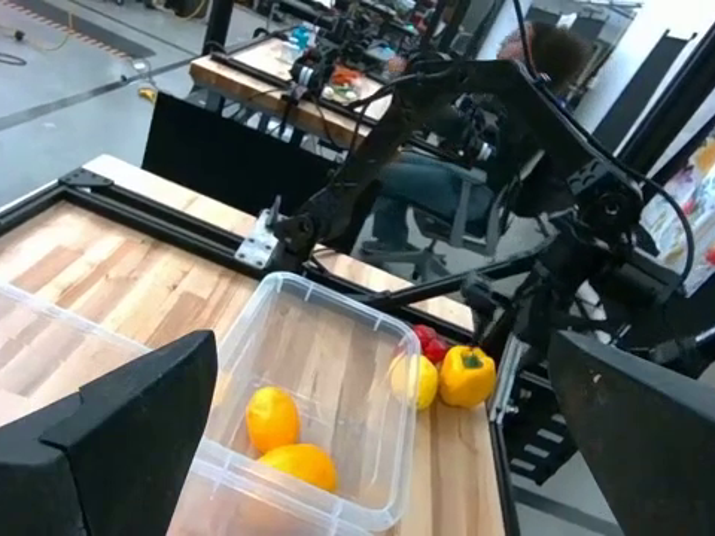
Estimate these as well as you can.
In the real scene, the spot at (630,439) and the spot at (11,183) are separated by 2.606 meters, point to point.
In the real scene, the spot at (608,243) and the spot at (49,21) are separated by 4.778 meters, point to point.
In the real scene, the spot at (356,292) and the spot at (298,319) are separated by 0.249 meters, point to point.
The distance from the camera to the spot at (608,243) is 0.534 meters.
